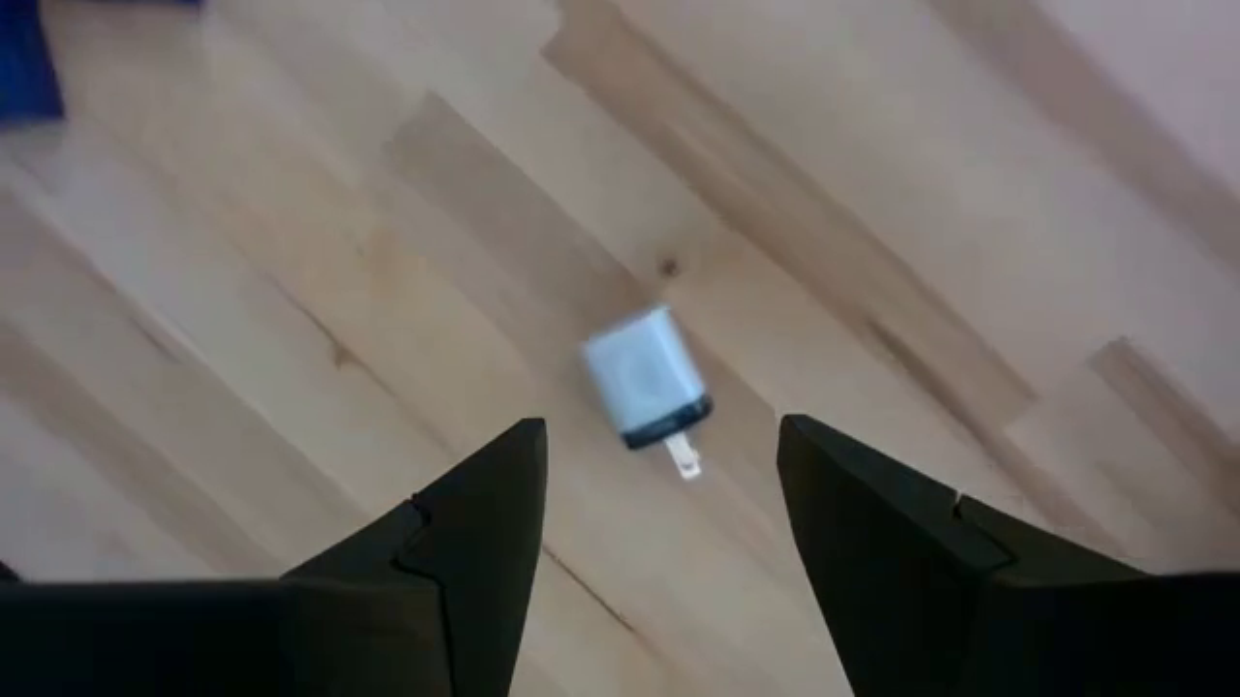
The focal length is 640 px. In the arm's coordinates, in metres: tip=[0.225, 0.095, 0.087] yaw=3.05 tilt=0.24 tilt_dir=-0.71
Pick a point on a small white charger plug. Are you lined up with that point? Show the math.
Small white charger plug: at (650, 384)
Where the gripper would land: (710, 337)
Offset right in the picture ≈ -0.014 m
Offset up in the picture ≈ -0.008 m
Picture right, in the arm's axes = (cos(yaw), sin(yaw)) = (cos(3.05), sin(3.05)) = (-0.996, 0.091)
Picture up, in the arm's axes = (-sin(yaw), cos(yaw)) = (-0.091, -0.996)
Move = offset right · picture right + offset up · picture up = -0.014 · (-0.996, 0.091) + (-0.008) · (-0.091, -0.996) = (0.015, 0.007) m
Goal = tip + move = (0.225, 0.095) + (0.015, 0.007) = (0.240, 0.102) m
Distance to move = √(0.015² + 0.007²) = 0.017 m
Lined up (within 0.02 m)? 0.017 < 0.02, so yes
